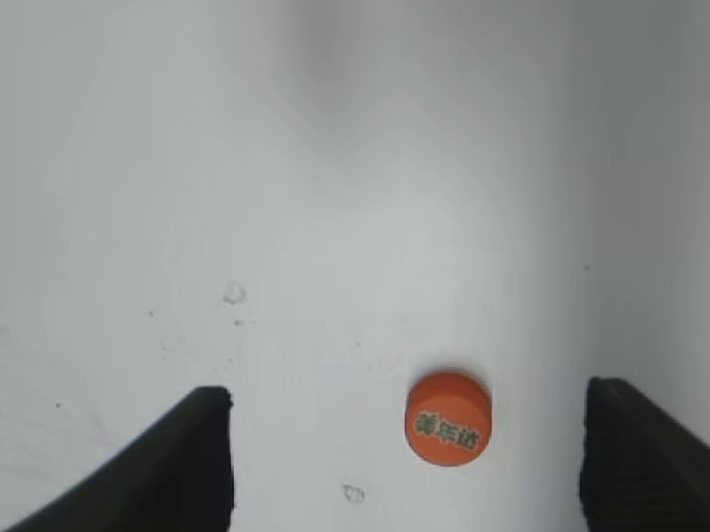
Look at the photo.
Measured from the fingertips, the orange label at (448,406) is ten centimetres away.
